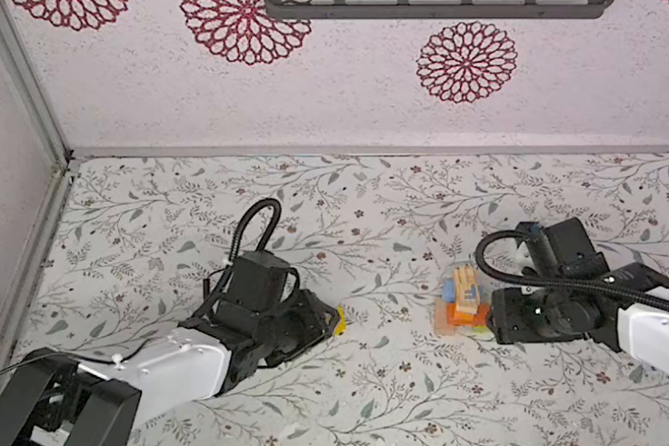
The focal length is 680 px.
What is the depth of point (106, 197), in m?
1.171
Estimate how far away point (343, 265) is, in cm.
108.4
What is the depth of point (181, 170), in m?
1.215
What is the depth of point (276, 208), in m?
0.813
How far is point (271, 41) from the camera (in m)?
1.109
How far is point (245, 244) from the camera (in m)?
1.106
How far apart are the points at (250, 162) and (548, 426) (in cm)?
67.2
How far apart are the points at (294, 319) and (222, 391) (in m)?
0.168
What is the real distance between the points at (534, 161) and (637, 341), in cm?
67.1
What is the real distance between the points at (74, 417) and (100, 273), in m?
0.588
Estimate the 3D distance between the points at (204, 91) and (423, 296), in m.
0.522
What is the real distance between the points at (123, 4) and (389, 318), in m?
0.636
